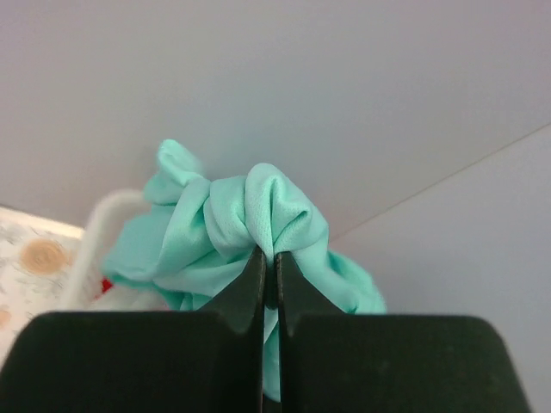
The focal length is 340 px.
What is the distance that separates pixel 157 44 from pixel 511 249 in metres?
0.283

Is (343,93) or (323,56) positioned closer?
(323,56)

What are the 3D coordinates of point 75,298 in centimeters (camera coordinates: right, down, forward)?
(-16.4, 7.2, 27.4)

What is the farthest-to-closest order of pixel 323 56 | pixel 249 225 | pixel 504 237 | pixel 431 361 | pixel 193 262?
pixel 504 237 → pixel 323 56 → pixel 193 262 → pixel 249 225 → pixel 431 361

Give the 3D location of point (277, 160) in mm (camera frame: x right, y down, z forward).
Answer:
(2, -44, 298)

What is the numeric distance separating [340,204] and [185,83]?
0.194m

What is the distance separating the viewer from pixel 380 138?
0.266m

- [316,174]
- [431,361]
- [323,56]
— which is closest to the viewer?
[431,361]

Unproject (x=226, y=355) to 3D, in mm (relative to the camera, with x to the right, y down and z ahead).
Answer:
(-6, 19, 43)

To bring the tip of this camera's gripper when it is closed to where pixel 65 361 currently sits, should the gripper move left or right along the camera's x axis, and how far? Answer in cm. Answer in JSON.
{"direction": "left", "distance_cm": 1.8}

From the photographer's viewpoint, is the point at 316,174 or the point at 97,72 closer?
the point at 97,72

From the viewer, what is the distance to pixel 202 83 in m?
0.231

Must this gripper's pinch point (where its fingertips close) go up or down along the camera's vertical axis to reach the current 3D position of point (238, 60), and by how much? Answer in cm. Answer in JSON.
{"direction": "up", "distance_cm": 11.5}

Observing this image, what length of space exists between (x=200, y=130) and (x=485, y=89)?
0.677ft

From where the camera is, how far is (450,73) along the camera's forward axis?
21.4 cm

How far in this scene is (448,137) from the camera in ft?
0.858

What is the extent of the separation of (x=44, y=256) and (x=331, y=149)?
0.324 metres

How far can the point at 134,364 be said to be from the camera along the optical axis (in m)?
0.031

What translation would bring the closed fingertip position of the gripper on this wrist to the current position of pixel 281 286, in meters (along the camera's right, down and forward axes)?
(0.003, 0.003, -0.052)

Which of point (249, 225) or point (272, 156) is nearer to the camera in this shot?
point (249, 225)

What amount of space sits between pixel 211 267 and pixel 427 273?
22.1 cm

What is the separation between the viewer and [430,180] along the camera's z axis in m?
0.309

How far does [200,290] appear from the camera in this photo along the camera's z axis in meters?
0.157

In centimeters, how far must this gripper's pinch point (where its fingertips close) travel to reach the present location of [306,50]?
13.2

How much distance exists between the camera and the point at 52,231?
14.90 inches

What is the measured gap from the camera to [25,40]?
210 millimetres

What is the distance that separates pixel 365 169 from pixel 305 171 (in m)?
0.054
